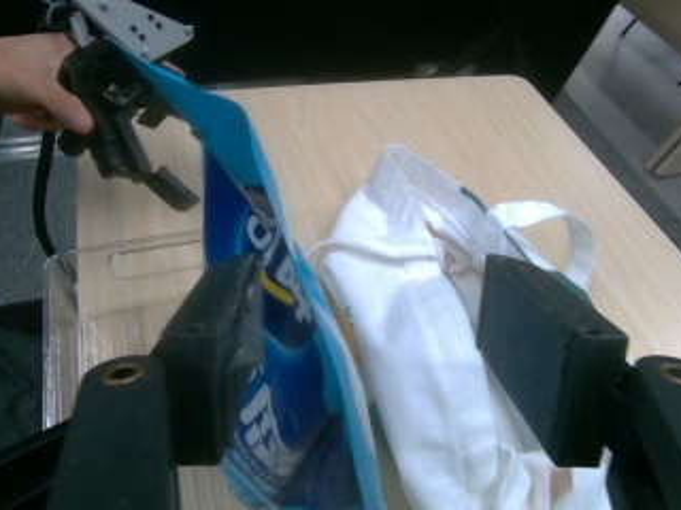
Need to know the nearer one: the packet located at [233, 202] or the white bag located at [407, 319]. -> packet
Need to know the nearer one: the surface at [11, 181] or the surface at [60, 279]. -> surface at [60, 279]
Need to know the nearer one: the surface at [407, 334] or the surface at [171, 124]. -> surface at [407, 334]
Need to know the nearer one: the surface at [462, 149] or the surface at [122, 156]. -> surface at [122, 156]
